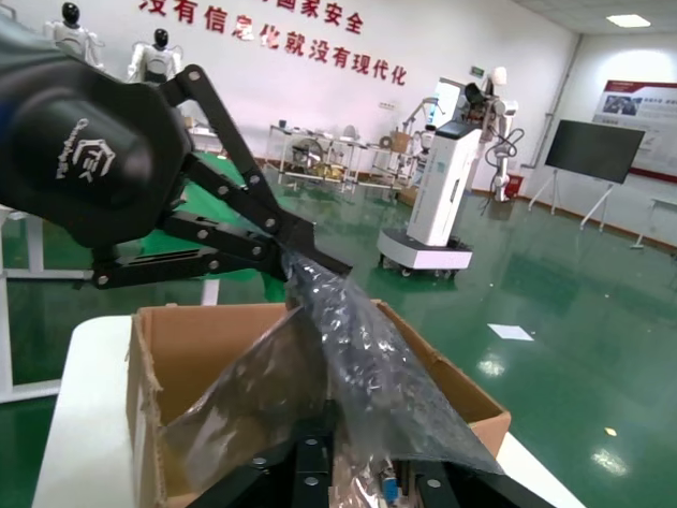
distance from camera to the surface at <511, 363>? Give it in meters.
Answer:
2.25 m
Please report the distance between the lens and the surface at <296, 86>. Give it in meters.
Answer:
6.17 m
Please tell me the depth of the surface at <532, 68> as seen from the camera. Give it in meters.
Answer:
7.16 m
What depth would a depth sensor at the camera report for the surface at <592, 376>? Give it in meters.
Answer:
2.30 m
